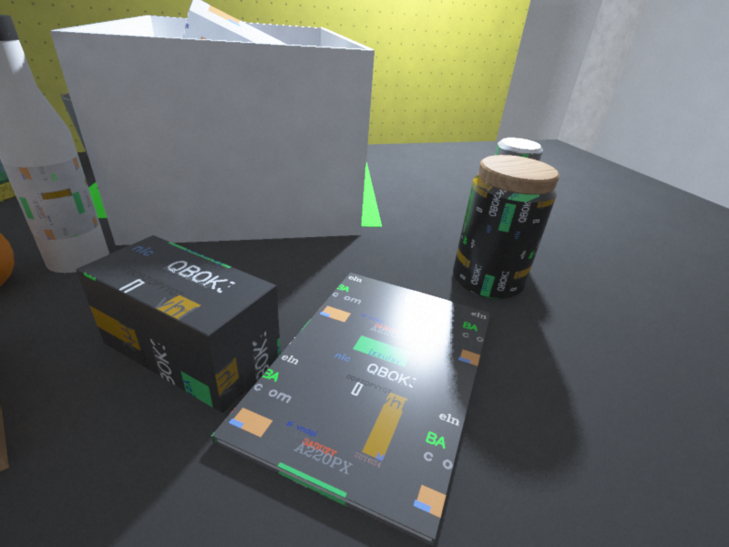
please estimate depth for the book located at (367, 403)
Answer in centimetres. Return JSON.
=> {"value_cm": 30.4}
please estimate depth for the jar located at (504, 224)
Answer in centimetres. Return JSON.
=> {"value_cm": 39.2}
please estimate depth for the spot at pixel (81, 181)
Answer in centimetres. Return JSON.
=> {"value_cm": 40.8}
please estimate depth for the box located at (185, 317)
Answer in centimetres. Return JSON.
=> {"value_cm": 26.9}
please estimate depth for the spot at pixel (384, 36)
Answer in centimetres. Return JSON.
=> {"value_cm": 105.3}
